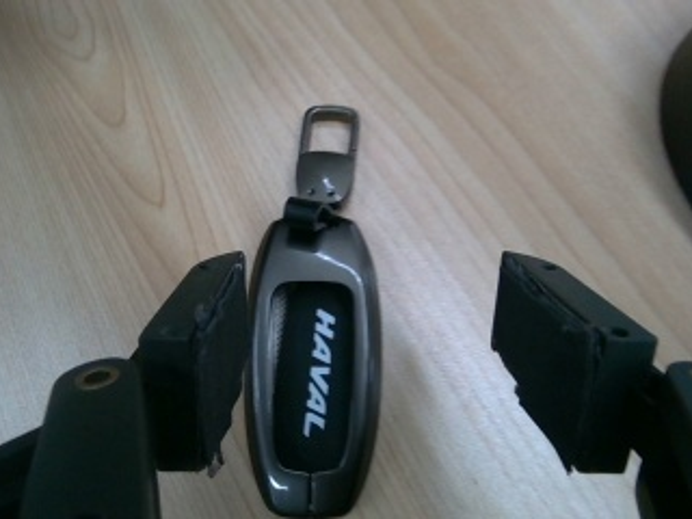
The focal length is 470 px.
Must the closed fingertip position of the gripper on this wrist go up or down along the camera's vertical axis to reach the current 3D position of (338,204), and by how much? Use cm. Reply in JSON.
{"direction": "up", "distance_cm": 2.5}

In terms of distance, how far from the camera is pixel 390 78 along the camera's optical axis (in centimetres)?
18.8

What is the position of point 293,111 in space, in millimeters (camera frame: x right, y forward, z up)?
(-21, 183, 58)

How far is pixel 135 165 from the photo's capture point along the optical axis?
0.174 meters

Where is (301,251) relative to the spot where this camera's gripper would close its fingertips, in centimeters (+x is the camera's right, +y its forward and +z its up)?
(-1.9, 3.1, 0.9)

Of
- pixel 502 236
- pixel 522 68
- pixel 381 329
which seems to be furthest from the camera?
pixel 522 68

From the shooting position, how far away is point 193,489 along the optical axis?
0.141m

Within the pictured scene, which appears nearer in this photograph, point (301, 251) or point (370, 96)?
point (301, 251)

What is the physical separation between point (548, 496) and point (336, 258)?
0.315ft

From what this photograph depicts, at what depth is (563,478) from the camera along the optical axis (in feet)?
0.473

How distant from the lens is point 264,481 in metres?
0.129

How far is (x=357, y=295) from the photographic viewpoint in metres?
0.142

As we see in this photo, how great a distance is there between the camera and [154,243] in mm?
165

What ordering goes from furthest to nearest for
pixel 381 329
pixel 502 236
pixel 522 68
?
pixel 522 68, pixel 502 236, pixel 381 329

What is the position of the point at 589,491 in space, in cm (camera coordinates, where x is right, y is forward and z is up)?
(7.3, 14.3, -7.0)

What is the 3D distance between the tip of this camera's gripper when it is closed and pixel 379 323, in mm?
34

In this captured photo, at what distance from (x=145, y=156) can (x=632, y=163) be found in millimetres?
183

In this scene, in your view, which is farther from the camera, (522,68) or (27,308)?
(522,68)

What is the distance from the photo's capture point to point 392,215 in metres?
0.170

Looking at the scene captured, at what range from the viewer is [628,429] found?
0.063m

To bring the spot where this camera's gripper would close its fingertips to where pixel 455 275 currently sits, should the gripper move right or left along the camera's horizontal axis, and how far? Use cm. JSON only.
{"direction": "right", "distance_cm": 3.2}

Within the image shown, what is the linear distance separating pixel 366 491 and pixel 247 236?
0.301ft

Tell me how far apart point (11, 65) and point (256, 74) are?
10.1 centimetres

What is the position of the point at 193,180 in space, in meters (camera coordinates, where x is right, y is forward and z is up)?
(-0.057, 0.173, 0.029)

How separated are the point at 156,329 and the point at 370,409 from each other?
0.081 metres

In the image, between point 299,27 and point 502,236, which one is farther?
point 299,27
